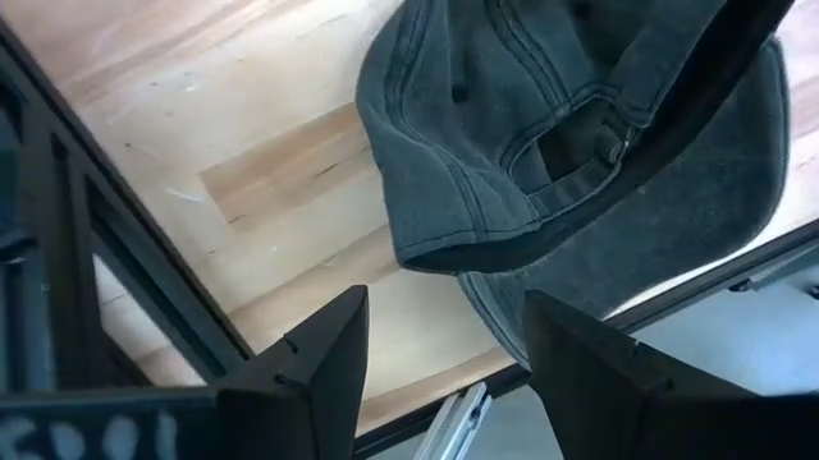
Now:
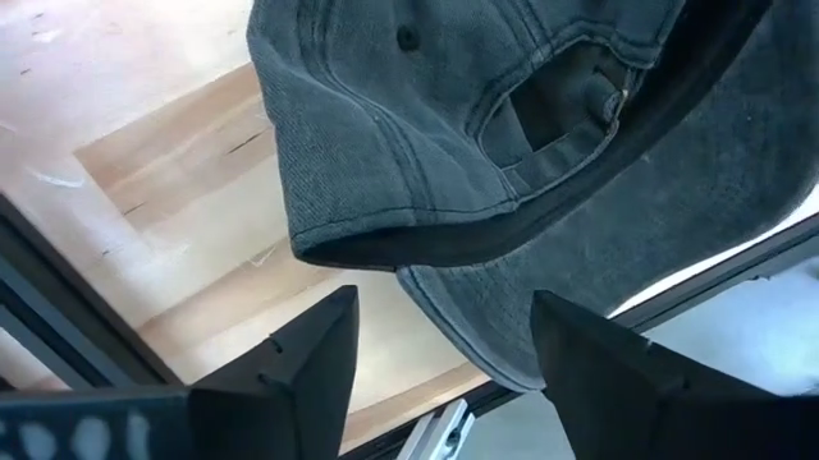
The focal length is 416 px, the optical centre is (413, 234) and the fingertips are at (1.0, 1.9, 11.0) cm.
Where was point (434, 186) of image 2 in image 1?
[485, 213]
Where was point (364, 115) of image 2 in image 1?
[439, 161]
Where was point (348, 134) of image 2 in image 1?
[432, 177]
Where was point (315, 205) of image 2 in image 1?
[414, 228]
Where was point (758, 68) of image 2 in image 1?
[727, 129]
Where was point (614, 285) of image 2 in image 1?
[612, 291]
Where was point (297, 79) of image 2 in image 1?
[391, 133]
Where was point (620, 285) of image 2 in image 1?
[616, 291]
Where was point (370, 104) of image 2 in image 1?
[437, 148]
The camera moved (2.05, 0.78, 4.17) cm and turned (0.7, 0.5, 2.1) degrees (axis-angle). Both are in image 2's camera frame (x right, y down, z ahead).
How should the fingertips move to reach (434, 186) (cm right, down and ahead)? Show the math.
In image 1: (485, 213)
Lens distortion: small
Corrected for the turn = (485, 213) rotated by (-0.7, -0.5, -2.1) degrees = (481, 216)
Shift in x = 481 - 434 = 47 px
Pixels from centre = 481 - 413 = 68 px
Depth = (focal length × move right - pixels from centre × move ahead) / shift = (416 × 2.05 - 68 × 4.17) / 47 = (852.8 - 283.56) / 47 = 569.24 / 47 = 12.1 cm
Right of the camera = (x - centre x) × depth / focal length = (434 - 413) × 12.1 / 416 = 0.6 cm
Down from the camera = (y - centre y) × depth / focal length = (186 - 234) × 12.1 / 416 = -1.4 cm
From the fingertips = (right, down, depth) - fingertips = (0.6, -1.4, 12.1) - (1.0, 1.9, 11.0) = (-0.4, -3.3, 1.1) cm
Would closing now pinch that exact spot? no
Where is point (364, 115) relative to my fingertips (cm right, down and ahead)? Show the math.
In image 1: (439, 161)
Lens distortion: small
Corrected for the turn = (439, 161) rotated by (-0.7, -0.5, -2.1) degrees = (433, 165)
Shift in x = 433 - 364 = 69 px
Pixels from centre = 433 - 413 = 20 px
Depth = (focal length × move right - pixels from centre × move ahead) / shift = (416 × 2.05 - 20 × 4.17) / 69 = (852.8 - 83.4) / 69 = 769.4 / 69 = 11.2 cm
Right of the camera = (x - centre x) × depth / focal length = (364 - 413) × 11.2 / 416 = -1.3 cm
Down from the camera = (y - centre y) × depth / focal length = (115 - 234) × 11.2 / 416 = -3.2 cm
From the fingertips = (right, down, depth) - fingertips = (-1.3, -3.2, 11.2) - (1.0, 1.9, 11.0) = (-2.3, -5.1, 0.2) cm
Would closing now pinch that exact spot? no
